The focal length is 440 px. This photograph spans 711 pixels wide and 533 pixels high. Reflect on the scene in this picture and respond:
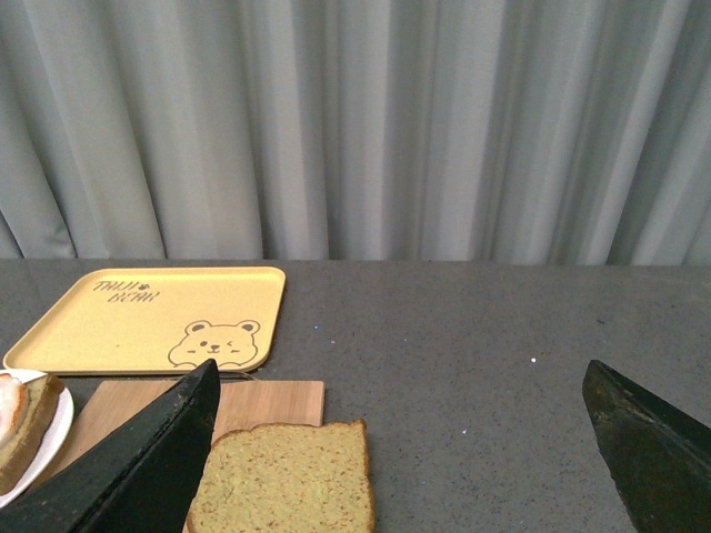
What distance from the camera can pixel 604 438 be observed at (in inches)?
3.60

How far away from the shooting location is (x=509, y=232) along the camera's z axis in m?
0.747

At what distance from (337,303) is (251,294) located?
0.128 meters

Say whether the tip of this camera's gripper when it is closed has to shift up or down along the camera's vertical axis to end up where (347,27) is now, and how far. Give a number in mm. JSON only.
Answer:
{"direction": "up", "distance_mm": 354}

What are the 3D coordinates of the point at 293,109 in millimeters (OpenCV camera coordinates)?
(-88, -230, 624)

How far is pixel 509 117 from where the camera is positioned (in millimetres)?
654

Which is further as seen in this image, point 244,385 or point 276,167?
point 276,167

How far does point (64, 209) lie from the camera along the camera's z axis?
2.342ft

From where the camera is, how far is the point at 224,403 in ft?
1.468

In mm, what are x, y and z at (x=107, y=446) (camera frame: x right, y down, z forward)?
(-40, 28, 71)

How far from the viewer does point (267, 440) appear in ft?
1.276

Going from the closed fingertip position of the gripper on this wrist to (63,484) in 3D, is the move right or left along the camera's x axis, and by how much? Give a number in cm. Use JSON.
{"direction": "left", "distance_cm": 5.0}

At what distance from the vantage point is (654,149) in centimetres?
65.3

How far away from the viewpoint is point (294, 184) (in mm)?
683

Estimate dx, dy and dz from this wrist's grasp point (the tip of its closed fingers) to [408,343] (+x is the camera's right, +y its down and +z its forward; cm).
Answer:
(5.7, 6.7, 45.0)

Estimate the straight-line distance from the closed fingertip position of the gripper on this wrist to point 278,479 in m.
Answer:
0.304

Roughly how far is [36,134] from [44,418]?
1.531 feet

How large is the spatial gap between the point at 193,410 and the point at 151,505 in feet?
0.056

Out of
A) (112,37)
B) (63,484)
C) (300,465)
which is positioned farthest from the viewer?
(112,37)

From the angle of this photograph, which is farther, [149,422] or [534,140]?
[534,140]

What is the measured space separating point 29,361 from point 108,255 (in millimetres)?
259

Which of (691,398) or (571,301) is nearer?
(691,398)

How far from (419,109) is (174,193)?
1.304ft

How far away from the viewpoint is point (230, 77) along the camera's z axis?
0.603 metres

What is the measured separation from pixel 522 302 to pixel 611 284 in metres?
0.160

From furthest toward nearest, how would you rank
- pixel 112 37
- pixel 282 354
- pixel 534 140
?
pixel 534 140 → pixel 112 37 → pixel 282 354

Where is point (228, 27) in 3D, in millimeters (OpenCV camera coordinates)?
(-167, -321, 575)
